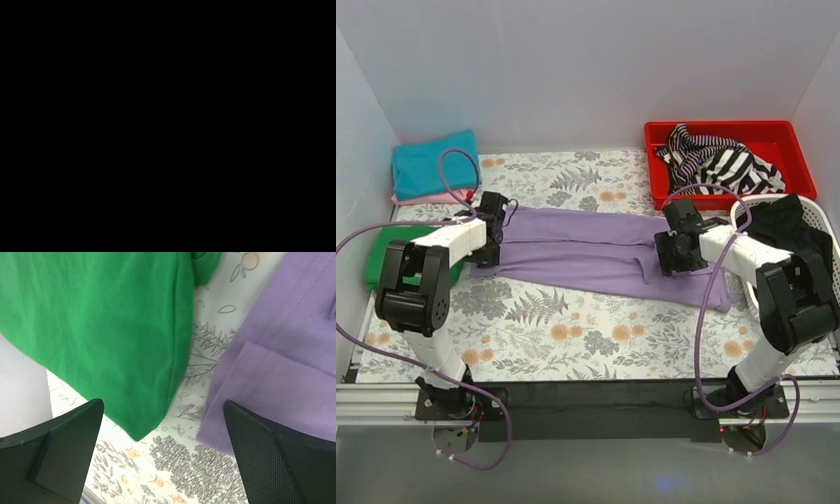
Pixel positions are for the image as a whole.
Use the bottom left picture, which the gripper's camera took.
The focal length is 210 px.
The distance between the lens and the point at (324,312) is 108 mm.
The distance between the lens and the green t-shirt located at (105,321) is 169 mm.
The distance between the lens and the point at (160,475) is 238 mm.
The distance between the lens and the point at (53,298) is 199 mm.
The distance between the lens and the point at (231,419) is 132 mm.
